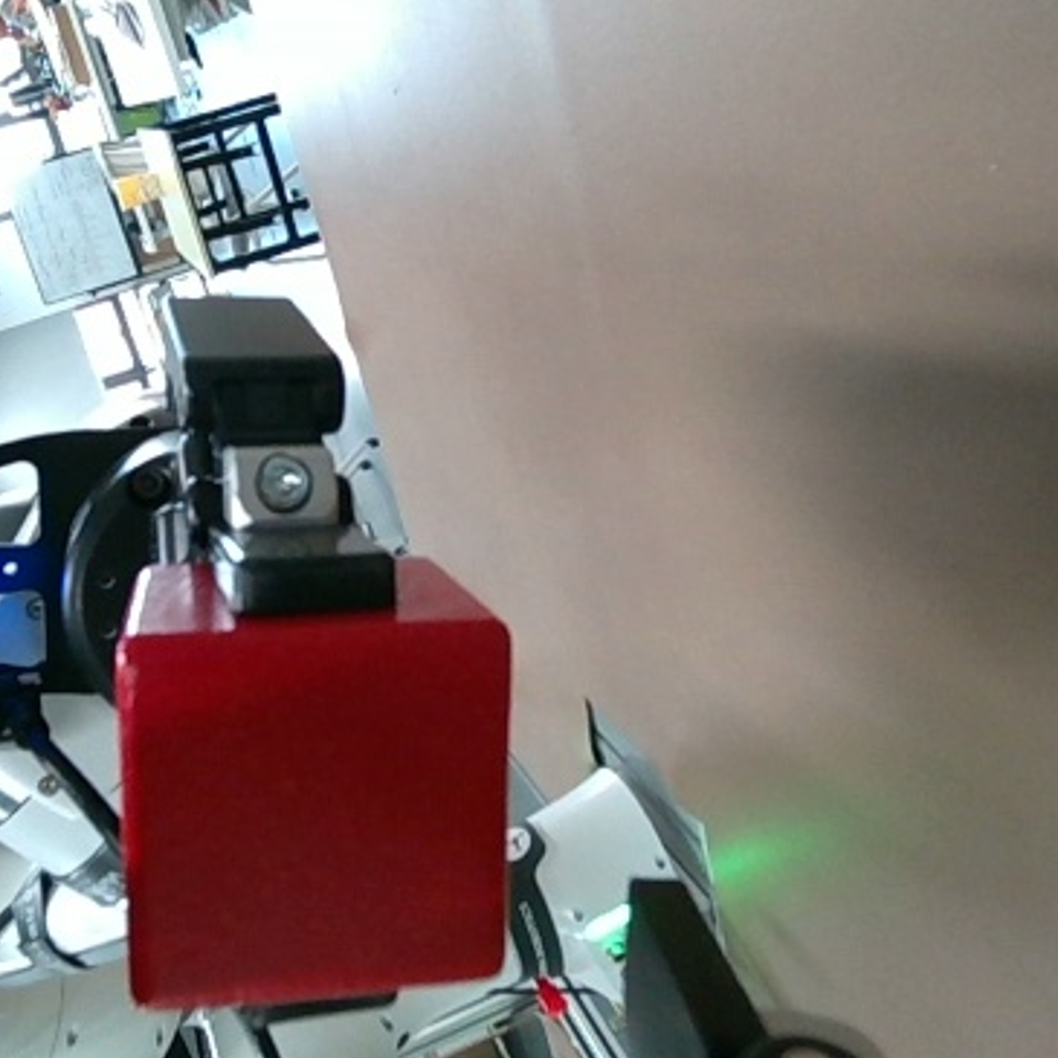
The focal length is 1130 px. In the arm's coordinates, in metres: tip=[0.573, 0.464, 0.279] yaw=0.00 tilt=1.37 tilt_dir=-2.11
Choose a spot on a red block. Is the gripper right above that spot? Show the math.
Red block: at (311, 757)
Going straight down, the gripper lands at: (374, 874)
Offset right in the picture ≈ -0.018 m
Offset up in the picture ≈ 0.008 m
Picture right, in the arm's axes = (cos(yaw), sin(yaw)) = (cos(0.00), sin(0.00)) = (1.000, 0.000)
Picture up, in the arm's axes = (-sin(yaw), cos(yaw)) = (0.000, 1.000)
Move = offset right × picture right + offset up × picture up = -0.018 × (1.000, 0.000) + 0.008 × (0.000, 1.000) = (-0.018, 0.008) m
Goal = tip + move = (0.573, 0.464) + (-0.018, 0.008) = (0.555, 0.472) m
Length of the move = √((-0.018)² + 0.008²) = 0.01970 m
Lined up (within 0.02 m)? 0.01970 < 0.02, so yes
